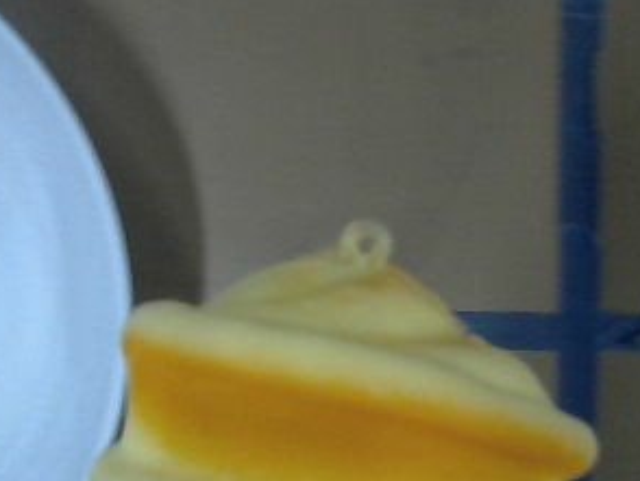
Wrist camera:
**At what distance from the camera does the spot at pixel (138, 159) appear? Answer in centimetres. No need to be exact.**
27 centimetres

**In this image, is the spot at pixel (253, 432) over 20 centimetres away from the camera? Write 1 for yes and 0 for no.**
0

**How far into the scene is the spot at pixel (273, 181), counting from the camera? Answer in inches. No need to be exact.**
11 inches

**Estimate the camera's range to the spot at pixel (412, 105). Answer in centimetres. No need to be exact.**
26 centimetres

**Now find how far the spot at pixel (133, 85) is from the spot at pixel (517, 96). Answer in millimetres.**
99 millimetres

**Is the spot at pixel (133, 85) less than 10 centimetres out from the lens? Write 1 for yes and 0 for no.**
0

